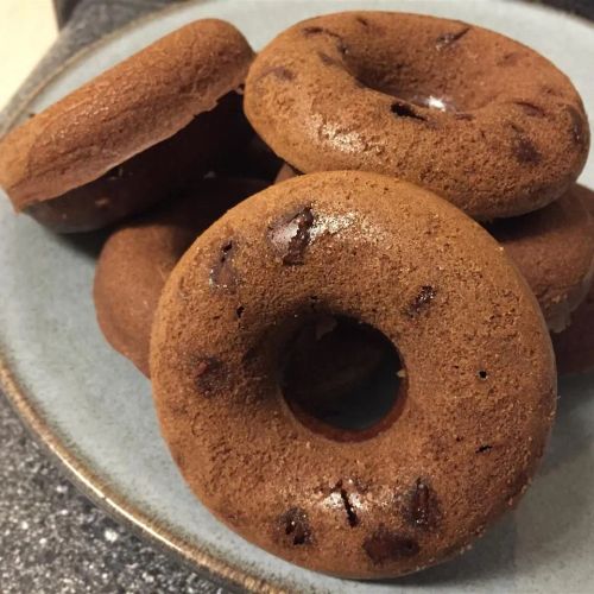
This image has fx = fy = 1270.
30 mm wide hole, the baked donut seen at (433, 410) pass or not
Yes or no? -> no
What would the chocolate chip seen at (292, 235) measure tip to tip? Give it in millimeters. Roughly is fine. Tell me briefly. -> 11 mm or so.
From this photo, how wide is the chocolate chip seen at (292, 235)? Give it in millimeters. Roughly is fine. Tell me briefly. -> Around 7 mm across.
